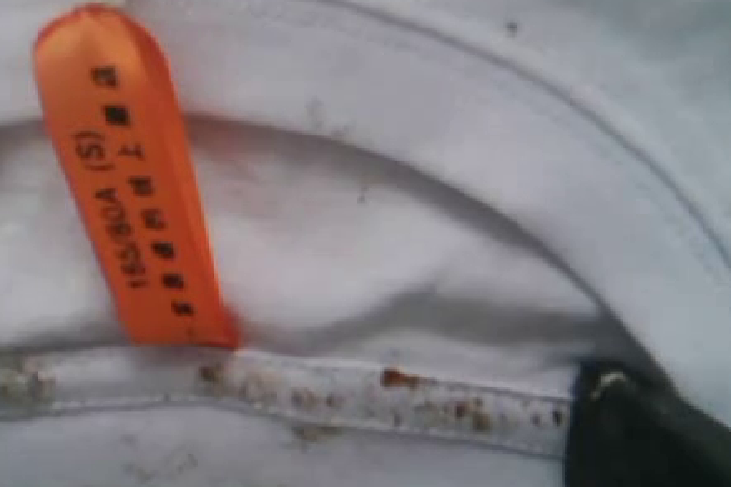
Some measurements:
If the ribbed collar at column 251, row 414 had been mistakenly moved to exactly where the orange neck tag at column 135, row 191 is, which way would it need to go back in the image, left or right?
right
If this photo were printed on thin paper and viewed from the printed side, on which side would the ribbed collar at column 251, row 414 be: left or right?
left
Scanning the photo bottom row first and moving up, which gets encountered earlier, the ribbed collar at column 251, row 414 or the orange neck tag at column 135, row 191?
the ribbed collar
